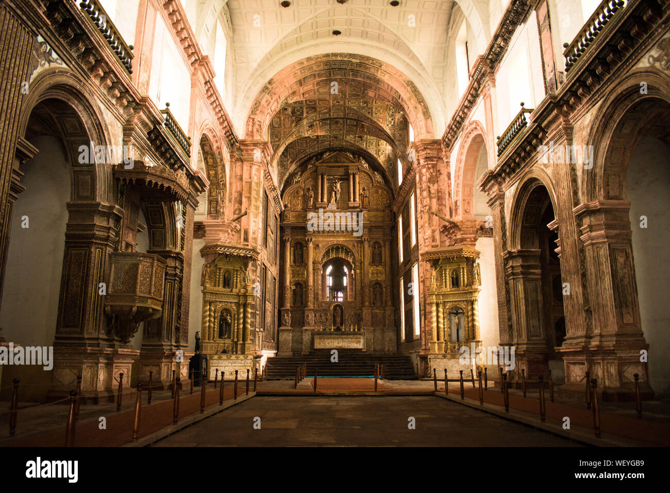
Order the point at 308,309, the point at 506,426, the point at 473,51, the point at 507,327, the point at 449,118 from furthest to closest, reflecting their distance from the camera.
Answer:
the point at 308,309 → the point at 449,118 → the point at 473,51 → the point at 507,327 → the point at 506,426

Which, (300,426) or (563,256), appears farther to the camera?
(563,256)

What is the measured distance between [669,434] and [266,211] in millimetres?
23250

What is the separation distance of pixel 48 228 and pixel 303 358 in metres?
19.8

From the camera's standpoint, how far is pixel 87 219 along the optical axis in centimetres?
1021

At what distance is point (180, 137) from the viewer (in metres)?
14.5

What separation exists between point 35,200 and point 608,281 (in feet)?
39.3

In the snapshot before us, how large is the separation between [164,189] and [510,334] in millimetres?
10434

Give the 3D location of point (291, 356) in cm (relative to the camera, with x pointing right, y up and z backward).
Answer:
(-264, -664, -3022)

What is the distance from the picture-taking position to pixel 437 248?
2069 centimetres

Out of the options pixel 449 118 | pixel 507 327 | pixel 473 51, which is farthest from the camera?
pixel 449 118

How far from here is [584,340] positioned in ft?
34.6

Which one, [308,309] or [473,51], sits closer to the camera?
[473,51]

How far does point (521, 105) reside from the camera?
13.6 meters

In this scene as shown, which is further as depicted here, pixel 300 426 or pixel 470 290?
pixel 470 290

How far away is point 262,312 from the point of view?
85.3ft

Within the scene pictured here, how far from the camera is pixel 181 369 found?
48.1 feet

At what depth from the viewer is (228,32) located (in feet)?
69.0

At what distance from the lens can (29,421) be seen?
7.41 m

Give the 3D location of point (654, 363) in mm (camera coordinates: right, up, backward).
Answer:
(6743, -2461, -10516)

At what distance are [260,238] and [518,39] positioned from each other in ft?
45.1

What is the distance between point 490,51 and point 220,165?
11.2 metres

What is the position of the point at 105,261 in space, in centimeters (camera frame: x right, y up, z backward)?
(-476, -31, -1036)
